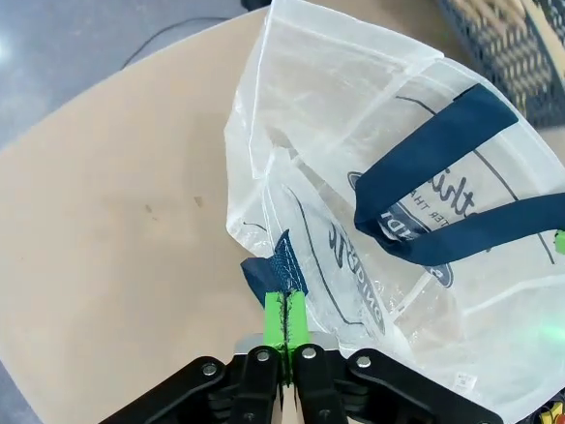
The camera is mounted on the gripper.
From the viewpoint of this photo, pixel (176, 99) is 15.2 inches away.
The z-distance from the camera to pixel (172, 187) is 15.3 inches.
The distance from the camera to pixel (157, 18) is 48.0 inches.
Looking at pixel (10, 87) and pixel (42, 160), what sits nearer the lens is pixel (42, 160).
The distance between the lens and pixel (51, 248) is 14.4 inches.
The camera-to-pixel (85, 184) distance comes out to 14.6 inches.
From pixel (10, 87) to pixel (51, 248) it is 51.6 inches.
